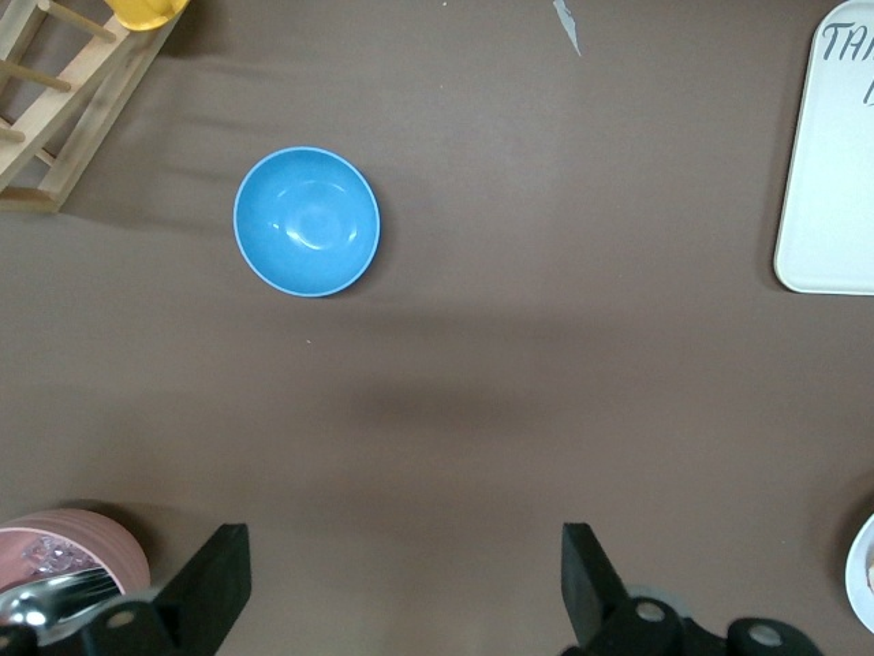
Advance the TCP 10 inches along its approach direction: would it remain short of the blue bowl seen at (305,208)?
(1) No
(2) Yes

2

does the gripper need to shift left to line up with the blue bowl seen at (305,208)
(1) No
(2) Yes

2

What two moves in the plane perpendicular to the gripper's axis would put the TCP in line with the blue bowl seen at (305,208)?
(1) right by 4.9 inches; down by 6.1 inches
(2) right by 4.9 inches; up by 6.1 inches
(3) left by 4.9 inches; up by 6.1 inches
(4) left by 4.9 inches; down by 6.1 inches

3

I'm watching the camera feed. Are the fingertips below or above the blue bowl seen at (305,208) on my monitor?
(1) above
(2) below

2

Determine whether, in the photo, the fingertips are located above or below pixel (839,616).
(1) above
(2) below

1

